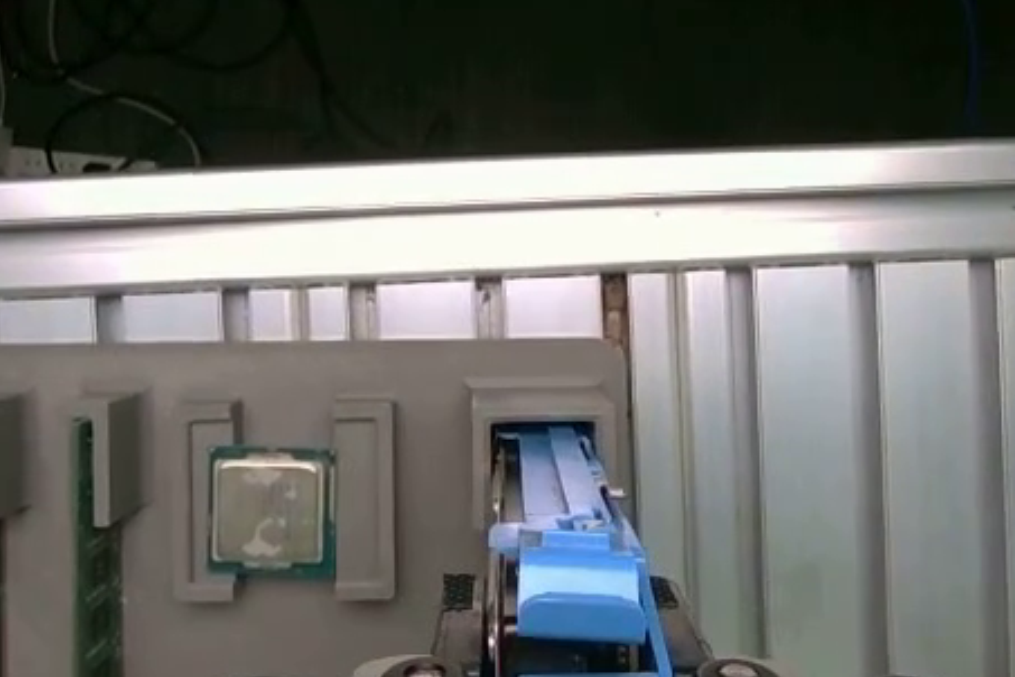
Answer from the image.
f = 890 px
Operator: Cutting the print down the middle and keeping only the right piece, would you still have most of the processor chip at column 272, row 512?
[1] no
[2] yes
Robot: [1]
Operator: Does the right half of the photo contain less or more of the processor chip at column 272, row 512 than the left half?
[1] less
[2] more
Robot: [1]
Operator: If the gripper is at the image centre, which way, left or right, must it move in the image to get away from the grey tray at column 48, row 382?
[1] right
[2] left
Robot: [1]
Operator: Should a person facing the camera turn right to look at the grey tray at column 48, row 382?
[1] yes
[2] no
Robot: [1]
